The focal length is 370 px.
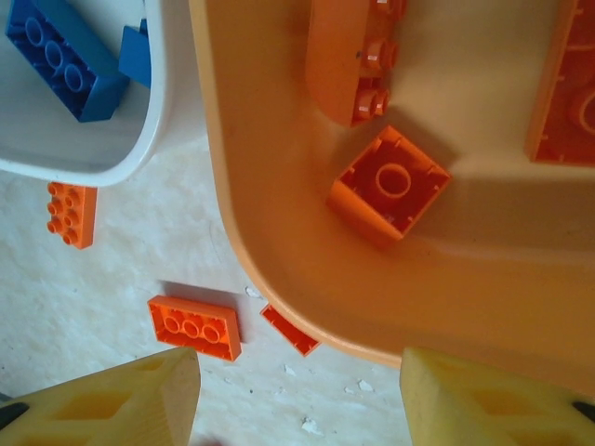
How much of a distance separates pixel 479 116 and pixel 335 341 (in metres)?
0.095

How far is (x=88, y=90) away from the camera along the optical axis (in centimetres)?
18.6

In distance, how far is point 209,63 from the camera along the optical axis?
10.0 centimetres

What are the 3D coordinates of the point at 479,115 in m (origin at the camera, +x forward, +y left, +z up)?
(0.131, -0.066, 0.040)

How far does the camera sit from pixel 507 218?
5.45 inches

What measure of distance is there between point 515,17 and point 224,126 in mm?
101

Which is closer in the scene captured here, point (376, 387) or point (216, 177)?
point (216, 177)

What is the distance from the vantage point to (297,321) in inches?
4.65

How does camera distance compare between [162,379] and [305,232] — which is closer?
[162,379]

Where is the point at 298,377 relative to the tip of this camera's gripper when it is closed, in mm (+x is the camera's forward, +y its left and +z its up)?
(128, 0, -56)

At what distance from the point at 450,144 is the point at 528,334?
2.81 inches

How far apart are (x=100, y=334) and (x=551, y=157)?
13.04 inches

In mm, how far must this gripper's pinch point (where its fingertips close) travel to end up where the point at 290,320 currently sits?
27

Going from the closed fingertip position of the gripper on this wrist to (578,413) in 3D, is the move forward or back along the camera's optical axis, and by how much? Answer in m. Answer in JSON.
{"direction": "back", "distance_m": 0.033}

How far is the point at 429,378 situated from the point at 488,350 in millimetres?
41

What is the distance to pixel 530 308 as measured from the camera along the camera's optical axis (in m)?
0.118

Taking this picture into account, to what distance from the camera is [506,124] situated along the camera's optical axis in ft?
0.422

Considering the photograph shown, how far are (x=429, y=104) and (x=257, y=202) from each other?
0.075 metres

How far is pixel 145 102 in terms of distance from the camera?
0.644 ft

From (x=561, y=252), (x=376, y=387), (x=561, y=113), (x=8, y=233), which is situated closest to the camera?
(x=561, y=113)

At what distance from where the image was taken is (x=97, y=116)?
0.195 metres

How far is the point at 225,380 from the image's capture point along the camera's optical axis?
0.254 metres

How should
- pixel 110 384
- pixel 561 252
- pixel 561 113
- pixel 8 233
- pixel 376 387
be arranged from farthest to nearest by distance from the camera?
pixel 8 233 > pixel 376 387 > pixel 561 252 > pixel 561 113 > pixel 110 384

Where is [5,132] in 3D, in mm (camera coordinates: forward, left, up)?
(184, 148, 48)

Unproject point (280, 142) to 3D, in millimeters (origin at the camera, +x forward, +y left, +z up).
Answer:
(132, 6, 30)

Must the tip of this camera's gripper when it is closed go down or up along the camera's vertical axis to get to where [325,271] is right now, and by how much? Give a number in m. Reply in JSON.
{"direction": "up", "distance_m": 0.019}

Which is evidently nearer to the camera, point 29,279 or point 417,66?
point 417,66
